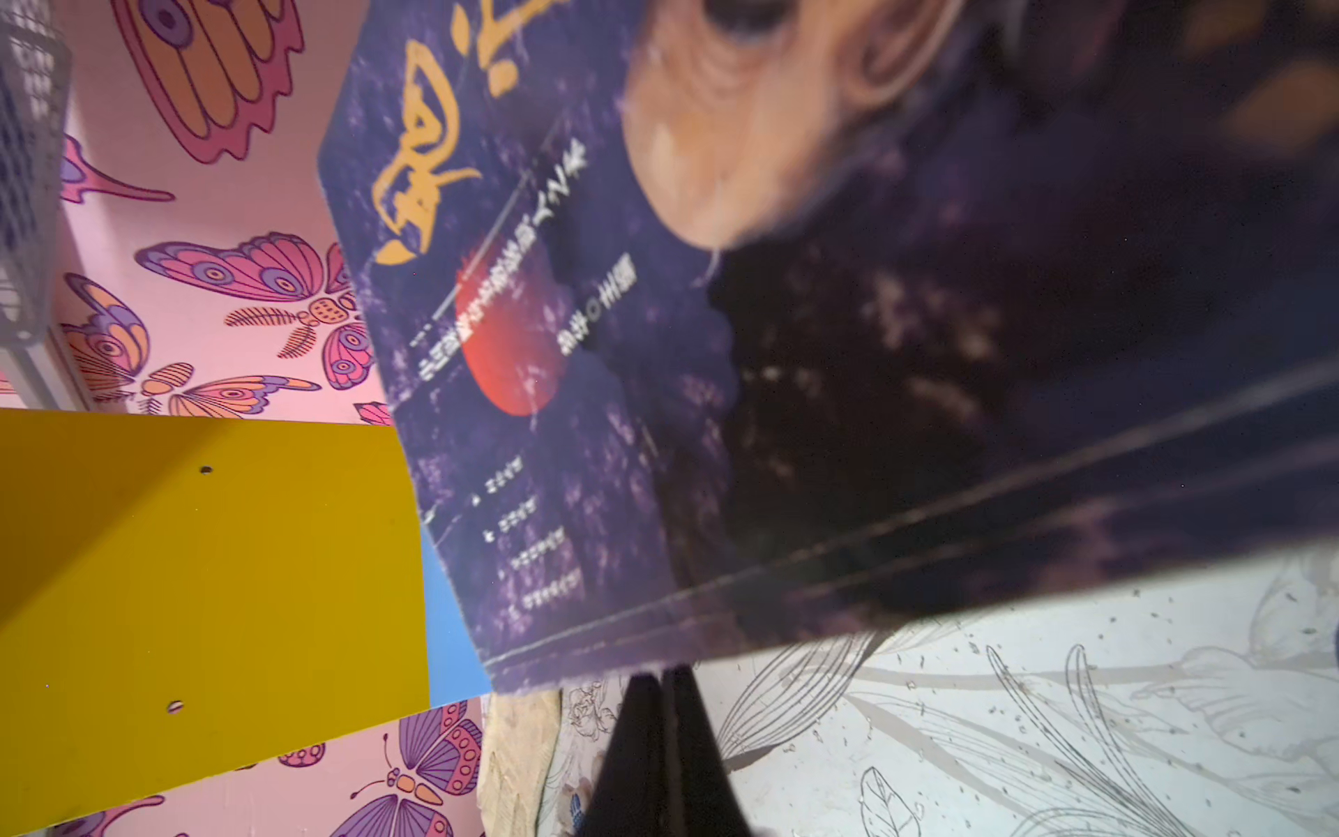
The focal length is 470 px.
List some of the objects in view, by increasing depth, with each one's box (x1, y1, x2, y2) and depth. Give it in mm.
yellow board: [0, 410, 428, 836]; 273 mm
blue board: [421, 529, 491, 707]; 297 mm

